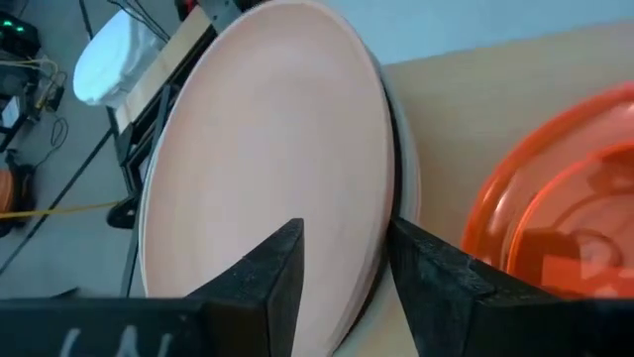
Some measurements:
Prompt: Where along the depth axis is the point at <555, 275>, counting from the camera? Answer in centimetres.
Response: approximately 12 cm

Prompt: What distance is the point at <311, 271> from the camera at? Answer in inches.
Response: approximately 6 in

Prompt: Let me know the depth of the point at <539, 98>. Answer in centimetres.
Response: approximately 14 cm

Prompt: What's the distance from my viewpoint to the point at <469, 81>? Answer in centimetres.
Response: approximately 16 cm

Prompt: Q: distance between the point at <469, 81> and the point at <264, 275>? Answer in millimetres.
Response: approximately 146 mm

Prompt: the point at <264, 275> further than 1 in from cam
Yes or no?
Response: yes

